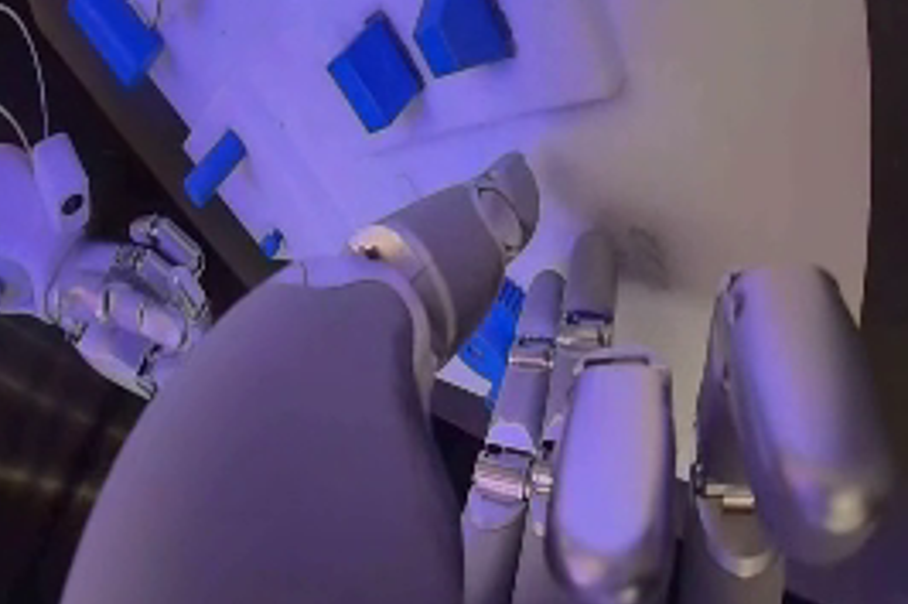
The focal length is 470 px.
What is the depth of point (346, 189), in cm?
22.7
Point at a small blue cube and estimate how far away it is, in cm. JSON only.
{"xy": [377, 73], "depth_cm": 12.4}
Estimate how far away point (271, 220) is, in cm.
30.5
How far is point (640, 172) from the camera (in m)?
0.115
